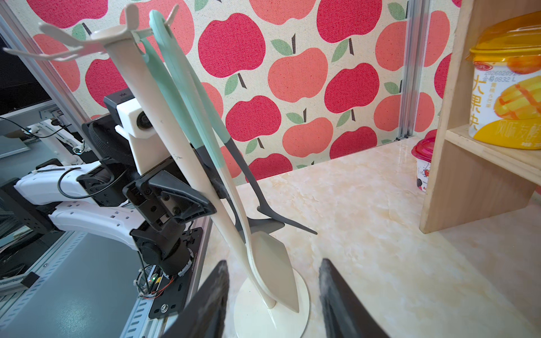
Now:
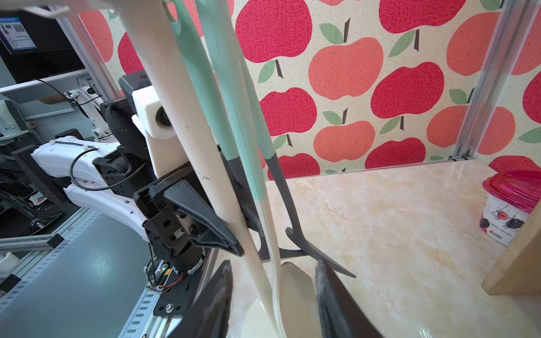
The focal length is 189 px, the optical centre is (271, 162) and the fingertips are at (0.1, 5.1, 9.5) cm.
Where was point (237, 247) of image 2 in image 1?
[210, 206]
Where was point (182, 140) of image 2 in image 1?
[159, 133]
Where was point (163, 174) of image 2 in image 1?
[145, 171]
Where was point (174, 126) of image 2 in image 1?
[152, 122]
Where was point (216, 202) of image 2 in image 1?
[191, 177]
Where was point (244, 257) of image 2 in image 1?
[216, 215]
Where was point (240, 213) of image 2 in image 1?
[211, 187]
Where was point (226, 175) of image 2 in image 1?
[196, 158]
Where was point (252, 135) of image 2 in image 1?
[206, 121]
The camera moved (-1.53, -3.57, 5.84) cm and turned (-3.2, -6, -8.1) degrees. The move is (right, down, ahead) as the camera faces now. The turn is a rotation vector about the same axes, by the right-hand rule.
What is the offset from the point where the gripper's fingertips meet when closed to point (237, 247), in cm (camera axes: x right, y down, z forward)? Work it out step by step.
In image 1: (210, 206)
Lens distortion: small
Without the rotation = (210, 206) rotated by (3.2, 6, 8.1) degrees = (227, 187)
Shift in y = 187 − 247 = -60 px
Pixels from centre = 187 − 162 = 25 px
Depth = (focal length × move down − pixels from centre × move ahead) / shift = (189 × (-3.57) − 25 × 5.84) / (-60) = (-674.73 − 146) / (-60) = -820.73 / (-60) = 13.7 cm
Right of the camera ≈ -2.5 cm
Down from the camera ≈ 5.7 cm
From the fingertips = (right, down, depth) − fingertips = (-2.5, 5.7, 13.7) − (0.1, 5.1, 9.5) = (-2.6, 0.6, 4.2) cm
Is that point where the fingertips would close? no
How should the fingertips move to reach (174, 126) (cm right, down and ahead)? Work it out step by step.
In image 1: (152, 122)
Lens distortion: small
Without the rotation = (152, 122) rotated by (3.2, 6, 8.1) degrees = (184, 99)
Shift in y = 99 − 126 = -27 px
Pixels from centre = 99 − 162 = -63 px
Depth = (focal length × move down − pixels from centre × move ahead) / shift = (189 × (-3.57) − (-63) × 5.84) / (-27) = (-674.73 − (-367.92)) / (-27) = -306.81 / (-27) = 11.4 cm
Right of the camera ≈ -5.9 cm
Down from the camera ≈ -2.0 cm
From the fingertips = (right, down, depth) − fingertips = (-5.9, -2.0, 11.4) − (0.1, 5.1, 9.5) = (-6.0, -7.1, 1.9) cm
Is that point where the fingertips would close? no
